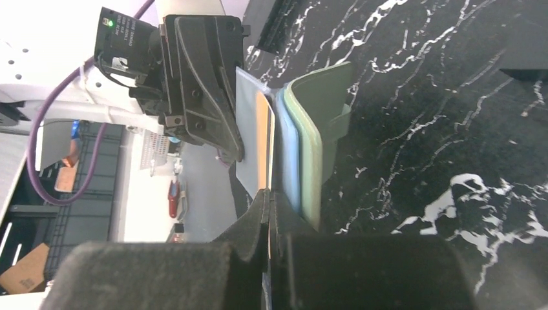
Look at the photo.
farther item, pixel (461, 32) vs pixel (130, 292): Pixel (461, 32).
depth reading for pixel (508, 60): 6.2 in.
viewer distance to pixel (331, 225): 12.0 in.
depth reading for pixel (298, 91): 6.4 in.
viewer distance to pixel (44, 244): 80.3 in.
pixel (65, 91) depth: 13.6 in.
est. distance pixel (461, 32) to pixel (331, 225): 8.2 in.
